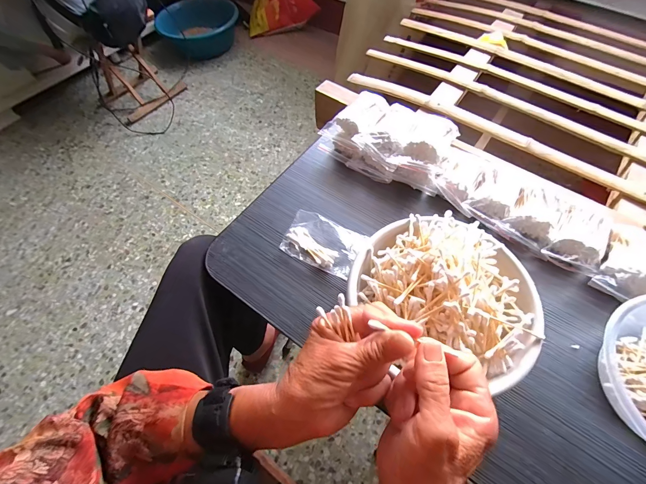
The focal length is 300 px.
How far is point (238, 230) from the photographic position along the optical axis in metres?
0.43

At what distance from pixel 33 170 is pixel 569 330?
166.5 cm

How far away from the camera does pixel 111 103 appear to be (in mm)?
1330

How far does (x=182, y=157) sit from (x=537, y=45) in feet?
3.85

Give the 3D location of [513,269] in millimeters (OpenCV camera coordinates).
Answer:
(206, 30, 322)

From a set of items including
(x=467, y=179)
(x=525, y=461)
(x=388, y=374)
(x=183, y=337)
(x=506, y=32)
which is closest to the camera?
(x=388, y=374)

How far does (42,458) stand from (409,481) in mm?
271

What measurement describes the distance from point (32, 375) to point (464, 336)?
3.542 feet

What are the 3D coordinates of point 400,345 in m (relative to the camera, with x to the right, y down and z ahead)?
(0.056, 0.075, 0.215)

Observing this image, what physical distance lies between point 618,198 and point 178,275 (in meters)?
0.71

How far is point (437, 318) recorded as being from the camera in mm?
301

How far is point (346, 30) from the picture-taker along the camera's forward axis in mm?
1083

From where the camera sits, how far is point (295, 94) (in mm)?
1329

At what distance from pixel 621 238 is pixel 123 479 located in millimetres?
601

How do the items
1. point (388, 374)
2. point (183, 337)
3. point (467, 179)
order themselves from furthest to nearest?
point (467, 179) > point (183, 337) > point (388, 374)

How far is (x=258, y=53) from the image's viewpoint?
5.006 feet

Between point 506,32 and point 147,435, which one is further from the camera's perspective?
point 506,32

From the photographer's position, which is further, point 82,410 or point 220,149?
point 220,149

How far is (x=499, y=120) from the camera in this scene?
0.92 metres

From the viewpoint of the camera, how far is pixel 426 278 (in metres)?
0.32

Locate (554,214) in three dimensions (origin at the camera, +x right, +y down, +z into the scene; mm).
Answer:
(309, -37, 397)

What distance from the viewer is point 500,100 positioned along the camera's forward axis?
0.61 meters

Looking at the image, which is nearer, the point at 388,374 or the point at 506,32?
the point at 388,374
